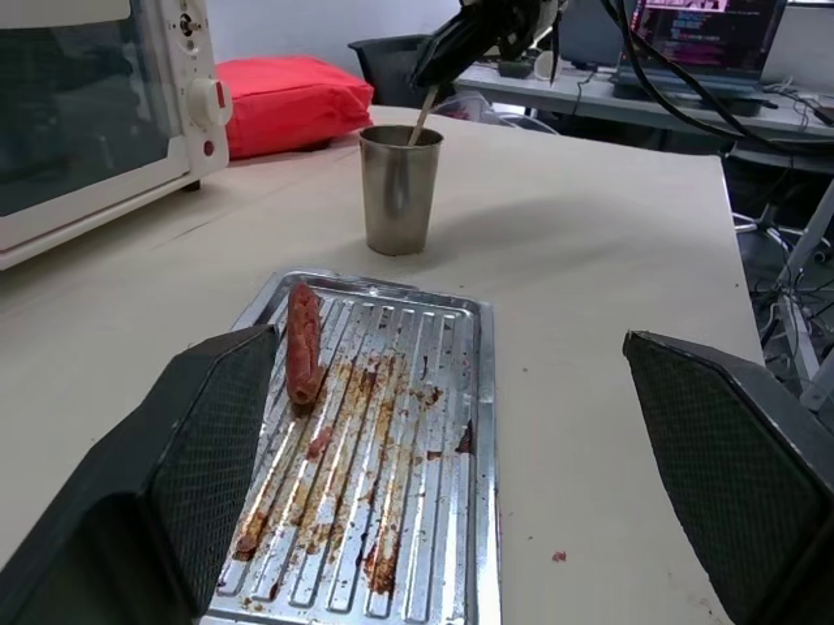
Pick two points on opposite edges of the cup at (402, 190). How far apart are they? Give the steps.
Actual size ≈ 5.1 cm
Endpoints: (364, 190), (433, 190)
Size in the image = 433 − 364 = 69 px
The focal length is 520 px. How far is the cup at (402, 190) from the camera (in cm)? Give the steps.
Depth = focal length × actual size ÷ size in the image = 520 × 5.1 ÷ 69 = 38.4 cm
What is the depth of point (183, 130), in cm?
41.2
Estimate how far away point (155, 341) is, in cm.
28.3
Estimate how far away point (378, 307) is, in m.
0.316
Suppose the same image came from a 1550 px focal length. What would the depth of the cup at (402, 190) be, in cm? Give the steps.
Depth = focal length × actual size ÷ size in the image = 1550 × 5.1 ÷ 69 = 114.6 cm
